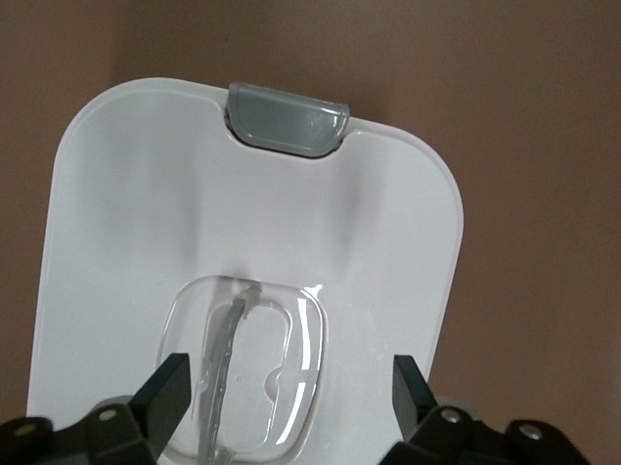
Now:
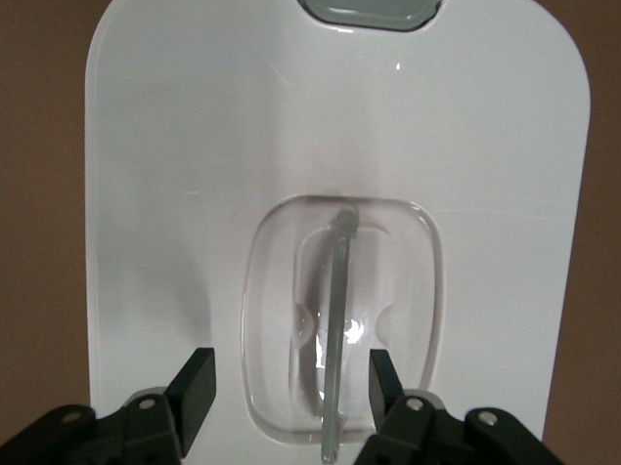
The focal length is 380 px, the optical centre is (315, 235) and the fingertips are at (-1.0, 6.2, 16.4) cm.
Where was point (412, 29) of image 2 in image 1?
[318, 157]
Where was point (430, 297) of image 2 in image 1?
[314, 365]
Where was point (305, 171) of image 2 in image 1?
[220, 257]
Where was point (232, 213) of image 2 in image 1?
[158, 282]
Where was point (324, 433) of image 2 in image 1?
[219, 461]
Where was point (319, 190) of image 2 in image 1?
[230, 273]
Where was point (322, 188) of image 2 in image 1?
[232, 271]
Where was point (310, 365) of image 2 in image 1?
[208, 407]
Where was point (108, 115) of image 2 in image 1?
[68, 196]
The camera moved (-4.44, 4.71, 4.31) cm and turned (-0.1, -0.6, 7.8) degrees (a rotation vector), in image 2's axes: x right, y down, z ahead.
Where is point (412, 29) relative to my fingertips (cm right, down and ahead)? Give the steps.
In image 1: (318, 157)
Lens distortion: small
Corrected for the turn = (318, 157) rotated by (0.1, 0.6, -7.8) degrees = (311, 156)
Disparity in y = 156 - 29 = 127 px
Pixels from centre = 156 - 235 = -79 px
Depth = (focal length * move down - pixels from centre * move ahead) / disparity = (380 * 4.71 - (-79) * 4.31) / 127 = (1789.8 - (-340.49)) / 127 = 2130.29 / 127 = 16.8 cm
Right of the camera = (x - centre x) * depth / focal length = (412 - 315) * 16.8 / 380 = 4.3 cm
Down from the camera = (y - centre y) * depth / focal length = (29 - 235) * 16.8 / 380 = -9.1 cm
Offset = (right, down, depth) - fingertips = (4.3, -9.1, 16.8) - (-1.0, 6.2, 16.4) = (5.3, -15.3, 0.4) cm
Would closing now pinch that exact spot? no
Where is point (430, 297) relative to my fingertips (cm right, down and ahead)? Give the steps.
In image 1: (314, 365)
Lens distortion: small
Corrected for the turn = (314, 365) rotated by (0.1, 0.6, -7.8) degrees = (336, 363)
Disparity in x = 336 - 430 = -94 px
Pixels from centre = 336 - 315 = 21 px
Depth = (focal length * move right - pixels from centre * move ahead) / disparity = (380 * (-4.44) - 21 * 4.31) / (-94) = (-1687.2 - 90.51) / (-94) = -1777.71 / (-94) = 18.9 cm
Right of the camera = (x - centre x) * depth / focal length = (430 - 315) * 18.9 / 380 = 5.7 cm
Down from the camera = (y - centre y) * depth / focal length = (297 - 235) * 18.9 / 380 = 3.1 cm
Offset = (right, down, depth) - fingertips = (5.7, 3.1, 18.9) - (-1.0, 6.2, 16.4) = (6.7, -3.1, 2.5) cm
Would closing now pinch that exact spot? no
